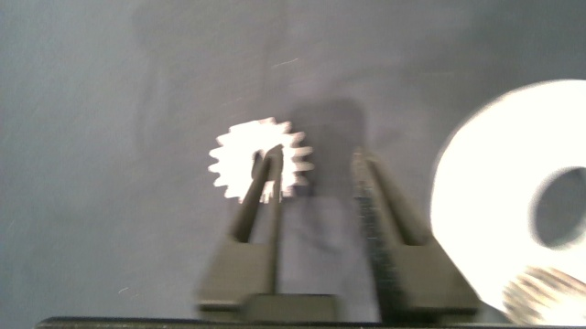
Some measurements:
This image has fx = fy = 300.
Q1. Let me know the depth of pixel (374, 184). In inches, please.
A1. 4.0 inches

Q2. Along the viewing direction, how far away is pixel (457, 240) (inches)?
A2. 6.5 inches

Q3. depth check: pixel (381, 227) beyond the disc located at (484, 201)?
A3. Nope

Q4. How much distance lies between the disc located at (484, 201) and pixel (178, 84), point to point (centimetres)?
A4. 18.0 centimetres

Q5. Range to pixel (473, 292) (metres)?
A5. 0.066 metres

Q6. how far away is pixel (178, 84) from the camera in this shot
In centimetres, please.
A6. 16.3 centimetres

